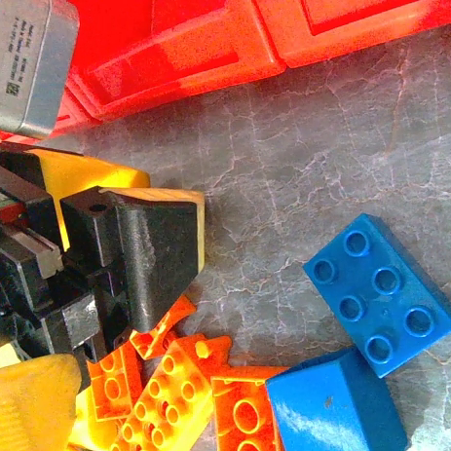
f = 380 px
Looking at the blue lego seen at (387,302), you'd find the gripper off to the left in this shot.
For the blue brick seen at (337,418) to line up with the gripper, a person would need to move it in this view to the left.
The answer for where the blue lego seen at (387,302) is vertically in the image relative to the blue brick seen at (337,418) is up.
